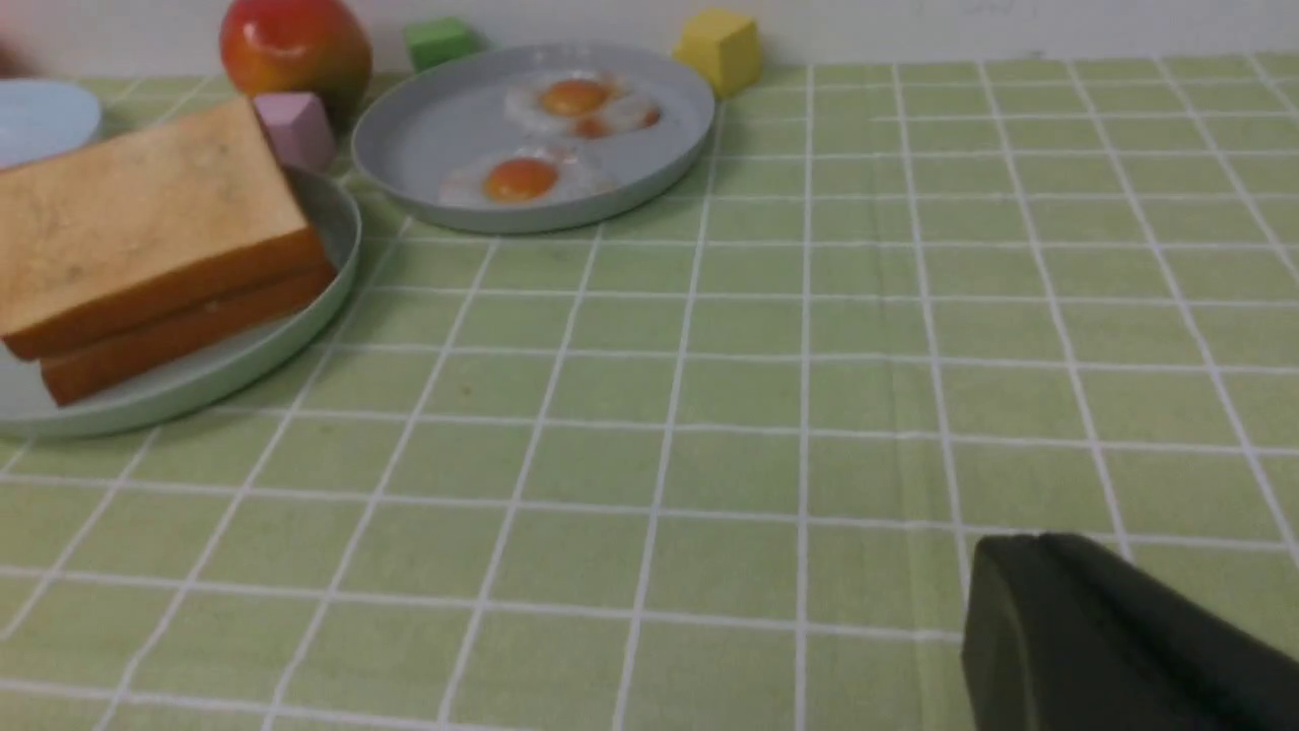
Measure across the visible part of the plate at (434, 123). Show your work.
Actual size ≈ 18.2 cm
Edge pixels: (354, 155), (711, 122)
Size in the image = √((711 − 354)² + (155 − 122)²) = 359 px
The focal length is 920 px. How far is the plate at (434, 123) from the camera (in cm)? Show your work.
Distance from the camera = focal length × actual size ÷ size in the image = 920 × 18.2 ÷ 359 = 46.6 cm
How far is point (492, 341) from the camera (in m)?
0.375
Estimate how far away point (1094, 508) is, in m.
0.289
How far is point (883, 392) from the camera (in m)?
0.334
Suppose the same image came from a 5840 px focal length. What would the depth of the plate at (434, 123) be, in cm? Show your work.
Distance from the camera = focal length × actual size ÷ size in the image = 5840 × 18.2 ÷ 359 = 296.1 cm
